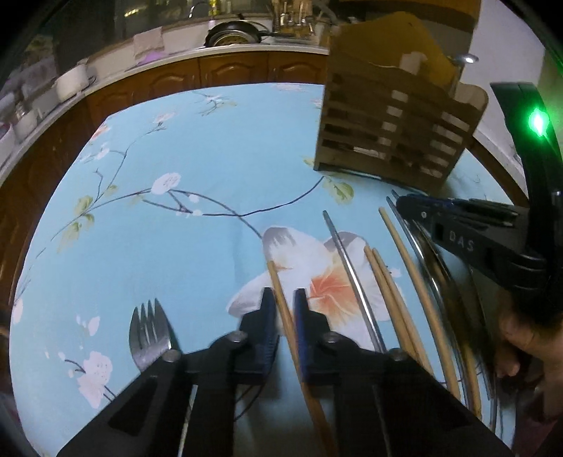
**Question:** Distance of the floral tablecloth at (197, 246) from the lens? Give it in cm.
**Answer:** roughly 15.1 cm

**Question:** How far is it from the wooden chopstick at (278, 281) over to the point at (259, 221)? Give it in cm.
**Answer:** roughly 5.1 cm

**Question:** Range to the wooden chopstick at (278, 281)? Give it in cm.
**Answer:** roughly 13.9 cm

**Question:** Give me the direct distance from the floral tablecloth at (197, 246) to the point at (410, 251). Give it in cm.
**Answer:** roughly 16.8 cm

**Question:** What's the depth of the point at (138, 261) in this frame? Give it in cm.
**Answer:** roughly 14.0 cm

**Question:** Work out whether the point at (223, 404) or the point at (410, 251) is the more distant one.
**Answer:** the point at (410, 251)

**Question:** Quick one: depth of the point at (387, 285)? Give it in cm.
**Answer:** roughly 14.0 cm

